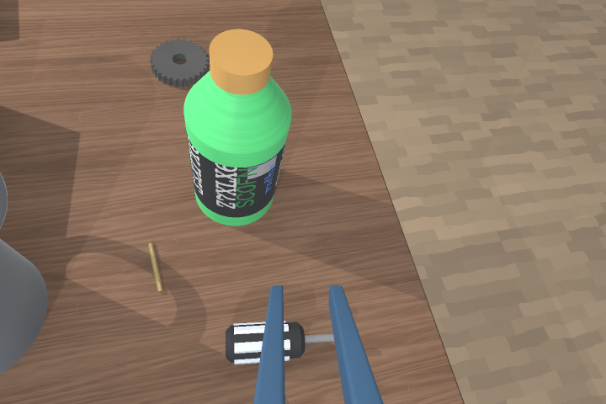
camera-to-gear distance: 35 cm
camera-to-driver bit at pixel 155,268 distance: 27 cm
camera-to-point 268,137 distance: 22 cm
camera-to-bottle distance: 21 cm
camera-to-point 10,278 distance: 21 cm
camera-to-screwdriver at pixel 252,337 distance: 24 cm
distance, fingertips to point 258,178: 11 cm
